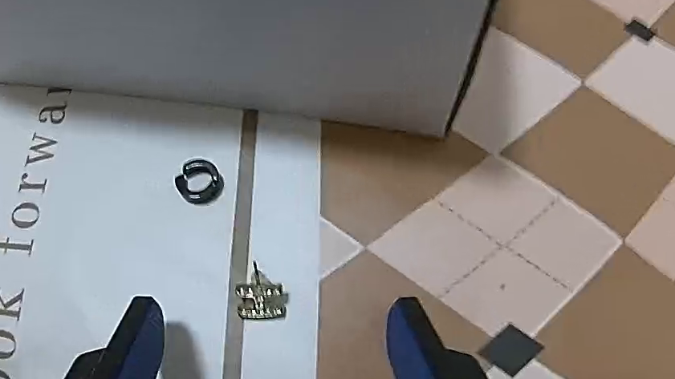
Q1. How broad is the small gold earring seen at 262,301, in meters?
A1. 0.015 meters

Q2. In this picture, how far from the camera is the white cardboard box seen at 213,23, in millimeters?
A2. 121 millimeters

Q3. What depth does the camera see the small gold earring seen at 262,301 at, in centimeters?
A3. 13.1 centimeters

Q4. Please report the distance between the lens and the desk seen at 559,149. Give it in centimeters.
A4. 14.0 centimeters

